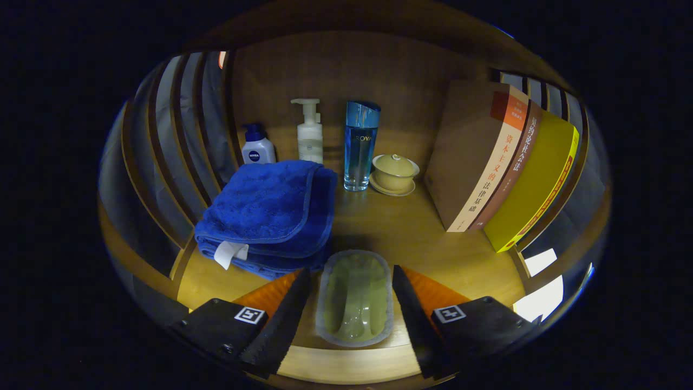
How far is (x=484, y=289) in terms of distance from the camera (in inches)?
7.07

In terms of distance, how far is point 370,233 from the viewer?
0.899ft

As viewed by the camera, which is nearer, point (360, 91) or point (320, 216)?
point (320, 216)

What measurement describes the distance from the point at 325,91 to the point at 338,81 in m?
0.034

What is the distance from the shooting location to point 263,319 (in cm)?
6.0

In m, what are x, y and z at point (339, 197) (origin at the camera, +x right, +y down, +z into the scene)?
(-0.025, -0.011, 0.344)

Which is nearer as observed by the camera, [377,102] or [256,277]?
[256,277]

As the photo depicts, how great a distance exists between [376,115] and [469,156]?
16.3 centimetres

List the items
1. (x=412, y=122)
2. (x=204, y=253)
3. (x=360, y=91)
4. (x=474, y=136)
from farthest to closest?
(x=412, y=122) > (x=360, y=91) > (x=474, y=136) > (x=204, y=253)

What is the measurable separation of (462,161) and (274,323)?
1.037 ft

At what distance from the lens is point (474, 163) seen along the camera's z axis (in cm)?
20.8

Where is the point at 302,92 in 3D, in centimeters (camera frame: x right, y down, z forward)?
(-9.3, -23.8, 26.3)

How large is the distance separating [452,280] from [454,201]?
14.9 centimetres

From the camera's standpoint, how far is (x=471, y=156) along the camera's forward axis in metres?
0.214

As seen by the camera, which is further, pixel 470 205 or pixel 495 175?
pixel 470 205

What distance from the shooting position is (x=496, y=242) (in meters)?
0.236

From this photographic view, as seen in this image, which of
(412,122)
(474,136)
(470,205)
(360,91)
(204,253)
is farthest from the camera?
(412,122)

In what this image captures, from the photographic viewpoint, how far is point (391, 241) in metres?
0.262

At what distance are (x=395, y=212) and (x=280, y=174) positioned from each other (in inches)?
8.22

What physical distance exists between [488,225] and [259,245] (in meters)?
0.383

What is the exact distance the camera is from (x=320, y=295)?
158 mm

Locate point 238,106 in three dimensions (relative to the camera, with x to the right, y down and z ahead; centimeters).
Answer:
(-24.0, -23.2, 26.2)

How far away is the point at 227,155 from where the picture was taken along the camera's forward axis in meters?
0.301
